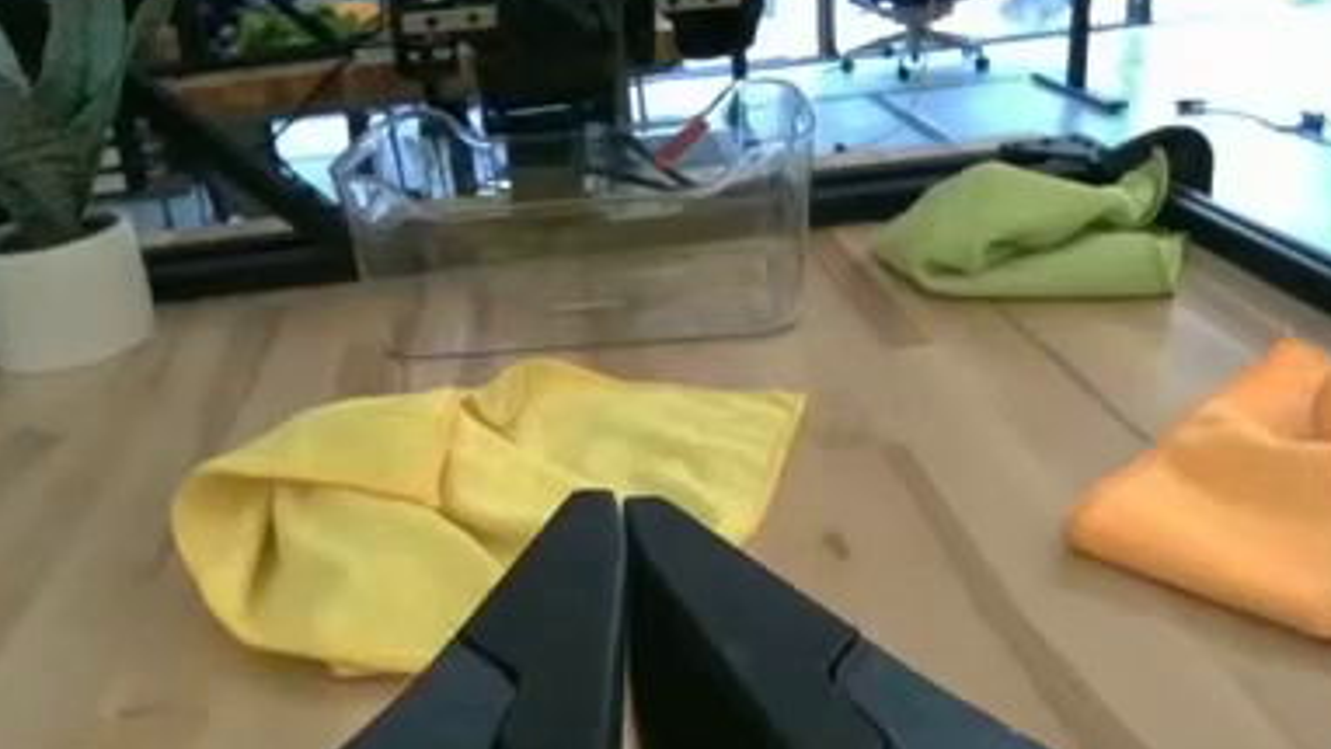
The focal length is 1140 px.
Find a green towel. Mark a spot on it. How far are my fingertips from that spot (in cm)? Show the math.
Where the fingertips would meet: at (649, 544), depth: about 10.9 cm
Green towel: at (1012, 231), depth: about 60.5 cm
Forward = object depth - fingertip depth = 60.5 - 10.9 = 49.6 cm
Right of the fingertips: about 24.2 cm
Down from the fingertips: about -8.3 cm
Straight-line distance = sqrt(forward^2 + right^2 + down^2) = sqrt(49.6^2 + 24.2^2 + (-8.3)^2) = 55.8 cm
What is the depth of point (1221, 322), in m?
0.55
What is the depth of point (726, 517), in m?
0.43
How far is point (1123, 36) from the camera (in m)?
4.00
